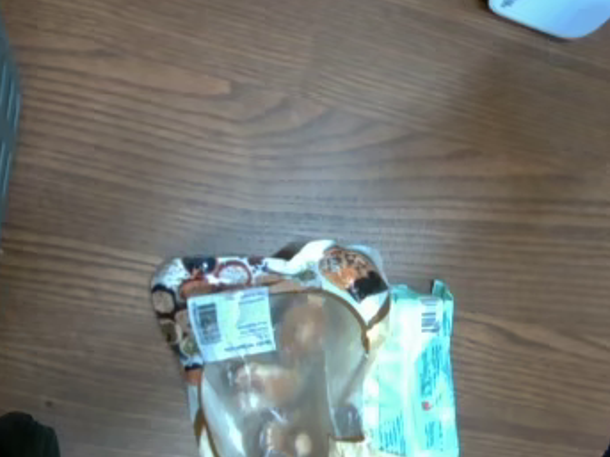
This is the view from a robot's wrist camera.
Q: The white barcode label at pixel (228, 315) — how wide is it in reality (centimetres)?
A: 4.6 cm
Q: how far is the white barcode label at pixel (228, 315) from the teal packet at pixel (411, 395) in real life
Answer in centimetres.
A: 13.0 cm
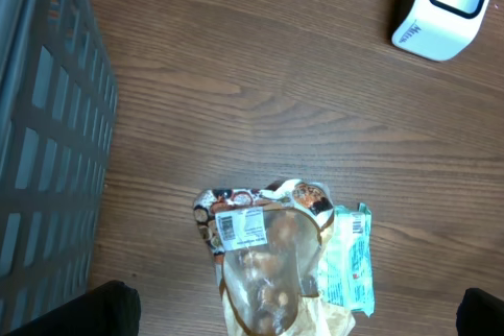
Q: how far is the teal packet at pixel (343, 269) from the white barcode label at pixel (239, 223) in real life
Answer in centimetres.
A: 12.7 cm
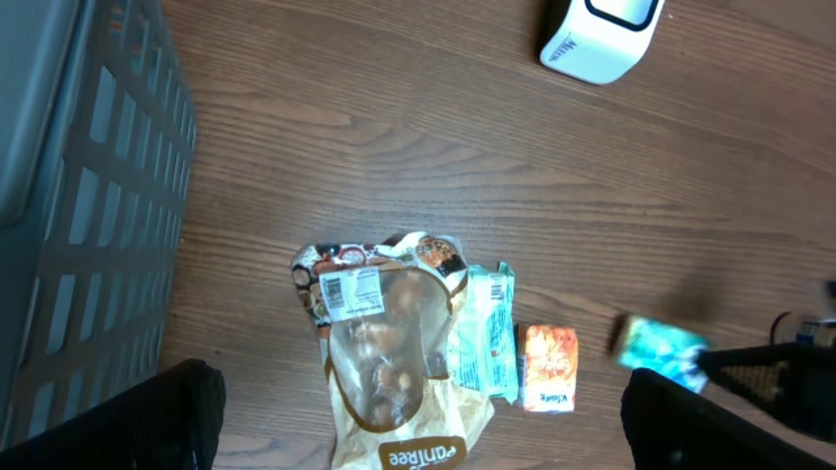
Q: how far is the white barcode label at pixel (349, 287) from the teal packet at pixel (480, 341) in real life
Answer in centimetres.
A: 12.6 cm
